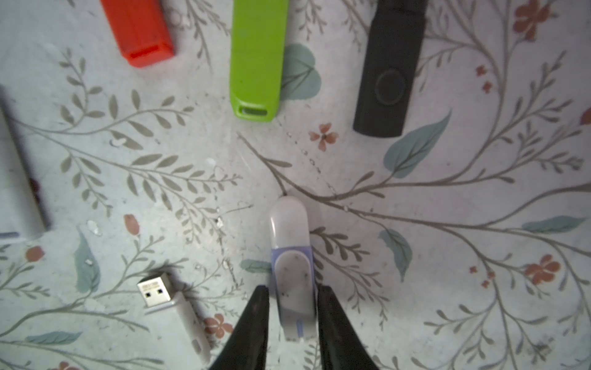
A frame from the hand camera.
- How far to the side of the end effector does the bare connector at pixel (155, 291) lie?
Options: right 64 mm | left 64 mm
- left 64 mm
